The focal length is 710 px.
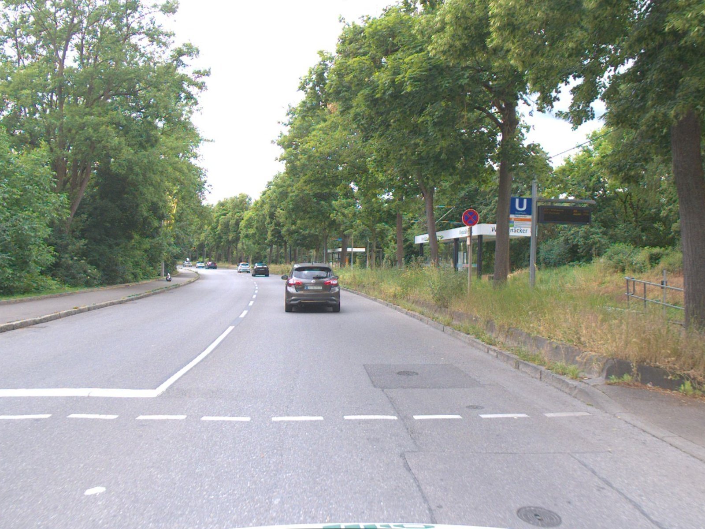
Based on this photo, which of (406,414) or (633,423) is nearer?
(633,423)

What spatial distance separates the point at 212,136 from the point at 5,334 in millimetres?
34555

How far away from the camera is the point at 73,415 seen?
7291 mm

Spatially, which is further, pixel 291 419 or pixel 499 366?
pixel 499 366

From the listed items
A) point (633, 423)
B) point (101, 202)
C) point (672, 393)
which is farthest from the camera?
point (101, 202)

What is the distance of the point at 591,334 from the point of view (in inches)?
388

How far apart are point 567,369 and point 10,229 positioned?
21705 millimetres

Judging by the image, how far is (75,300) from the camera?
26.5 meters

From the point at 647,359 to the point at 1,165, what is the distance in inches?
987

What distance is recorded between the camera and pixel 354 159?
32.8 meters

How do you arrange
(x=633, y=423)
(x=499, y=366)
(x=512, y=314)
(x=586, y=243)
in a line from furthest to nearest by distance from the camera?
(x=586, y=243) → (x=512, y=314) → (x=499, y=366) → (x=633, y=423)

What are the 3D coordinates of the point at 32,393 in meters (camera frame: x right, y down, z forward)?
(-3.98, 1.52, 8.79)

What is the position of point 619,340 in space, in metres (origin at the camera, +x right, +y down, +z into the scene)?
(3.39, 0.92, 9.11)

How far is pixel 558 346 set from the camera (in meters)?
10.6

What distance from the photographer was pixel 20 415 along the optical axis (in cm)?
744

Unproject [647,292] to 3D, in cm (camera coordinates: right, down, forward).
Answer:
(778, 69, 1890)

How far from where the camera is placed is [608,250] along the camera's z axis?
155 ft

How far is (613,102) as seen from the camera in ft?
36.9

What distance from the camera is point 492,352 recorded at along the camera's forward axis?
12.5m

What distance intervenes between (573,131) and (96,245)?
30.3 meters

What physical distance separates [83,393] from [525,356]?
20.8 ft

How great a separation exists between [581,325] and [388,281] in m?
19.2

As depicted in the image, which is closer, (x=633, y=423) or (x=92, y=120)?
(x=633, y=423)
